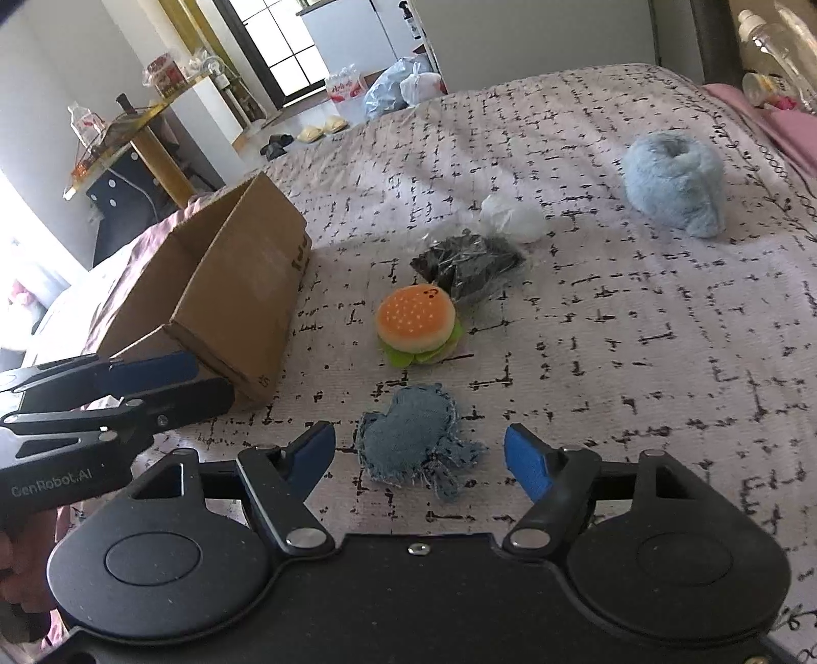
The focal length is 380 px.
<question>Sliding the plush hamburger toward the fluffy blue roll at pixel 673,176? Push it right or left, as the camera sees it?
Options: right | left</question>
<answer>right</answer>
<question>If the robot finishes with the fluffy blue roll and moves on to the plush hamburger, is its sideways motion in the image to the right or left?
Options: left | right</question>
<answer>left</answer>
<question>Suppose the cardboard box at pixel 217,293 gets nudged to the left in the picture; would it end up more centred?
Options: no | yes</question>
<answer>no</answer>
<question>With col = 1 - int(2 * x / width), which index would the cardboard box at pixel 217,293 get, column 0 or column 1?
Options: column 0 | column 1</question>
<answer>column 1</answer>
